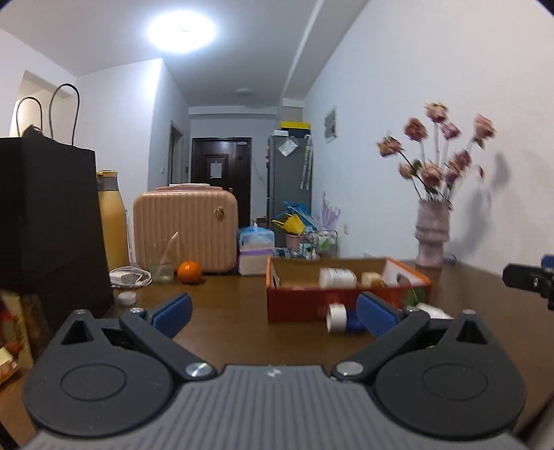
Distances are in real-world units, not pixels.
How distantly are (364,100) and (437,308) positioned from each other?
170.0cm

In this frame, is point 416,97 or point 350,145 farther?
point 350,145

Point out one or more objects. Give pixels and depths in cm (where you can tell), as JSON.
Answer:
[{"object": "glass", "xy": [161, 267]}, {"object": "yellow flask", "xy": [113, 222], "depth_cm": 65.3}, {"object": "pink case", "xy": [185, 230], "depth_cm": 67.2}, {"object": "orange", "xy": [189, 272], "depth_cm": 61.9}, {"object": "black paper bag", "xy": [48, 222]}]

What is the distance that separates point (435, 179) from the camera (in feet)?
2.044

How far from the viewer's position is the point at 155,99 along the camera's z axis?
251.8 cm

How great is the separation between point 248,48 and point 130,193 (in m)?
2.124

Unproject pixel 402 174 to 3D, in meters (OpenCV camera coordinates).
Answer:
(0.458, -0.203, 0.846)

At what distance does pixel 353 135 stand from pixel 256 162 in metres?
3.045

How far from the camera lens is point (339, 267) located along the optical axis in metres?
0.655

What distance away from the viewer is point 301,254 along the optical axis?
8.790 feet

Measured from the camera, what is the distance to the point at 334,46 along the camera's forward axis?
2.094 meters

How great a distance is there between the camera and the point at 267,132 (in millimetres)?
4714

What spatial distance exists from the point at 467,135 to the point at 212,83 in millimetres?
3637

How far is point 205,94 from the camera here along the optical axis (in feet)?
12.299

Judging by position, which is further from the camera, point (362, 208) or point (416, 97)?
point (362, 208)

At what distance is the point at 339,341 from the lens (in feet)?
1.232

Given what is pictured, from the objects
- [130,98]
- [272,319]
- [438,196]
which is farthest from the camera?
[130,98]

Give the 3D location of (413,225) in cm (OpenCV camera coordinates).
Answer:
(71.5, -2.6, 121.5)
